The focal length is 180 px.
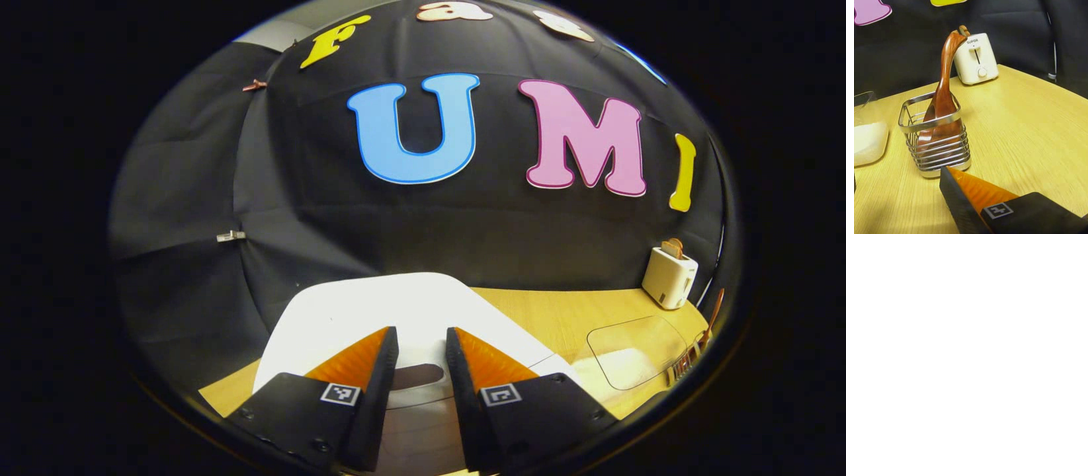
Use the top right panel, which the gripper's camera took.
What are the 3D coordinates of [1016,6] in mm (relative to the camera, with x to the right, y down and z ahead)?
(247, -456, 542)

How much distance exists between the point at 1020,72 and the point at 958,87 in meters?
0.232

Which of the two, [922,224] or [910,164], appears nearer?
[922,224]

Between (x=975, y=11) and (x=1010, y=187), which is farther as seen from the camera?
(x=975, y=11)

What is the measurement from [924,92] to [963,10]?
40.3 cm

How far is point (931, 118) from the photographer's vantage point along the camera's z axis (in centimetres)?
20.8

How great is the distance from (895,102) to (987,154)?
0.450 m

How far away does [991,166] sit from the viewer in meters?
0.230

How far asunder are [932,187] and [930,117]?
0.337ft

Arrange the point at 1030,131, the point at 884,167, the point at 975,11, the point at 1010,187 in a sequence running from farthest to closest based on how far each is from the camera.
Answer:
the point at 975,11 > the point at 1030,131 > the point at 884,167 > the point at 1010,187

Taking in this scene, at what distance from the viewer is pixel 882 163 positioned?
25.0 centimetres

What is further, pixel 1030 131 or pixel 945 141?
pixel 1030 131

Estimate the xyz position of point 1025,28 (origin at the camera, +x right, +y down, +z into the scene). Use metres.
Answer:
(0.268, -0.371, 0.600)

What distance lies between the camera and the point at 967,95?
1.630ft

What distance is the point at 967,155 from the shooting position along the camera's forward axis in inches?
8.64

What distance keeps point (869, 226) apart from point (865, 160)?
0.470ft

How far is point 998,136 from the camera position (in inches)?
11.39

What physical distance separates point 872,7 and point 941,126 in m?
0.563

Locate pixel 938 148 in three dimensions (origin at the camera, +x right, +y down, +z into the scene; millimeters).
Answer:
(-36, 42, 197)

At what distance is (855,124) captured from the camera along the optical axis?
0.713 feet

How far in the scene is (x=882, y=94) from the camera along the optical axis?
0.646 metres

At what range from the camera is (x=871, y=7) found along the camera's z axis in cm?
40.8

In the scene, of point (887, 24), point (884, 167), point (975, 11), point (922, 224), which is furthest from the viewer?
point (975, 11)
